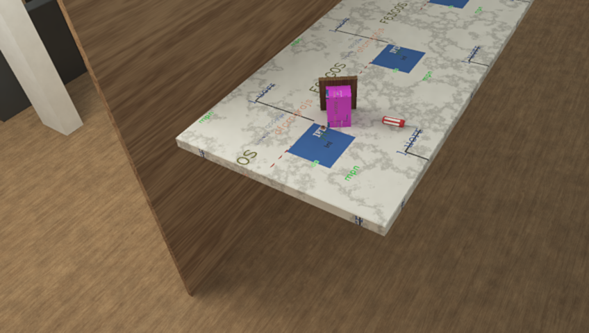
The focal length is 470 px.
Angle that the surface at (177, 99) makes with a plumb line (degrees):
0
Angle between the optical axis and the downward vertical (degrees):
46
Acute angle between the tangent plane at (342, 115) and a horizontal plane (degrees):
90
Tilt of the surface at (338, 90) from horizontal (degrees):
0
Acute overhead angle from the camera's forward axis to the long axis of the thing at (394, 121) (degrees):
61
